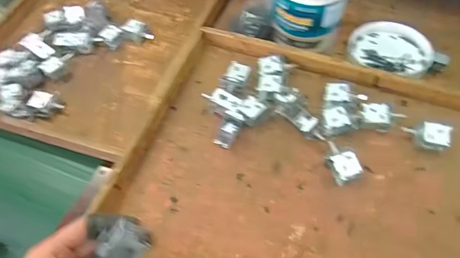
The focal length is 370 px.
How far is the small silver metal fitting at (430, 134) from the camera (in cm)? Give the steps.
Endpoints: (401, 129), (451, 136)
True span ~ 6.7 cm
Span in pixels = sqrt((451 - 401)**2 + (136 - 129)**2) = 50 px
Distance from the camera = focal length * true span / span in pixels = 370 * 6.7 / 50 = 49.6 cm
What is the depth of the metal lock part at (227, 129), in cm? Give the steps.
Endpoints: (235, 111), (223, 148)
True span ~ 5.3 cm
Span in pixels = sqrt((235 - 223)**2 + (148 - 111)**2) = 39 px
Distance from the camera = focal length * true span / span in pixels = 370 * 5.3 / 39 = 50.3 cm
